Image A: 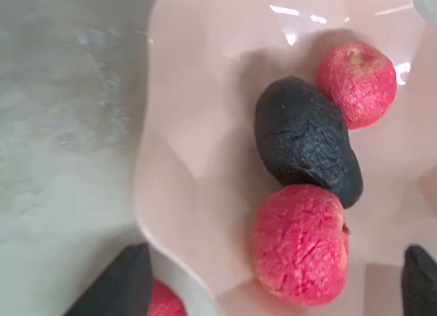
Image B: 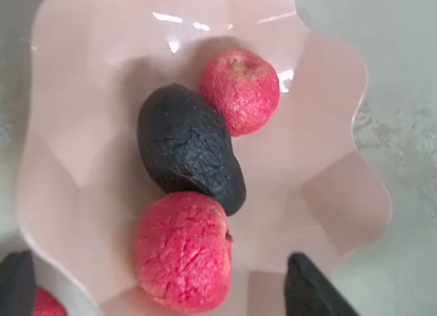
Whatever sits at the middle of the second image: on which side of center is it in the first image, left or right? right
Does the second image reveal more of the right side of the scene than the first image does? yes
